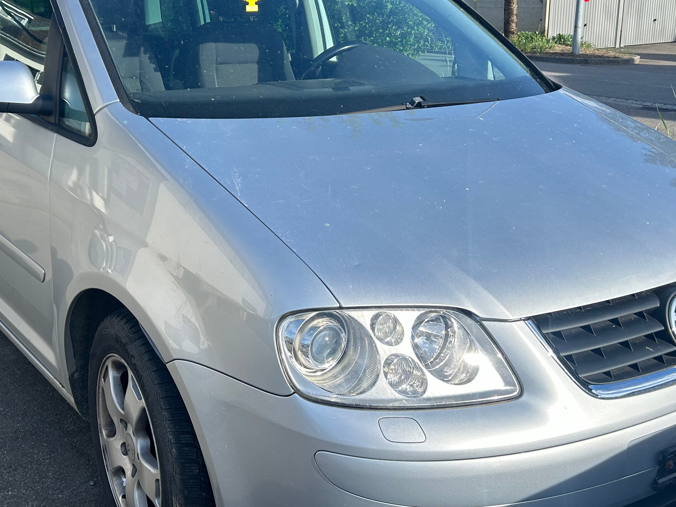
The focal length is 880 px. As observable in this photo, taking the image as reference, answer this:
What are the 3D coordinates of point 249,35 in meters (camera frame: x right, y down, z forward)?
(-0.32, -0.77, 3.09)

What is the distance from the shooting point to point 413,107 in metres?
2.88

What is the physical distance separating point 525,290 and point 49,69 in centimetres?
174

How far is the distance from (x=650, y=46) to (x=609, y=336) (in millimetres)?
26104

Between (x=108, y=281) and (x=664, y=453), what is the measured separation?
1469 millimetres

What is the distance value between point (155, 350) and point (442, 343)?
0.78 meters

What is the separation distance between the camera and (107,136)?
249 cm

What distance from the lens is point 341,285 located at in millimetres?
1954

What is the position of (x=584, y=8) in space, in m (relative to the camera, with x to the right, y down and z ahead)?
(6.66, -6.63, 23.99)

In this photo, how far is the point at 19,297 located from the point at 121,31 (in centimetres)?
104

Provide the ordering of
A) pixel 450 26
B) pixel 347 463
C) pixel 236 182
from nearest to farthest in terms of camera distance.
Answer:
pixel 347 463 → pixel 236 182 → pixel 450 26

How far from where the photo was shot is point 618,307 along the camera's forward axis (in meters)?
2.10

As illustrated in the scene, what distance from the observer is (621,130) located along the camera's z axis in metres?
2.99

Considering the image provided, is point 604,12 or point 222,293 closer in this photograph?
point 222,293

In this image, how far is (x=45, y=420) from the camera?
354cm

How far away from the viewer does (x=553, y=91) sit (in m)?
3.32

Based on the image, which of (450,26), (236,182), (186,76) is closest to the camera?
(236,182)

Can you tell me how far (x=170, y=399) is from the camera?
7.27ft

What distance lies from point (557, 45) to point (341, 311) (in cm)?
2321

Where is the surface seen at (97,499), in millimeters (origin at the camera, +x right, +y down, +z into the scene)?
(-826, 844, 2985)

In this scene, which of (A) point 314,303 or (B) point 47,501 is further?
(B) point 47,501

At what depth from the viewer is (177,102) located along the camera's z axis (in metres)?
2.61
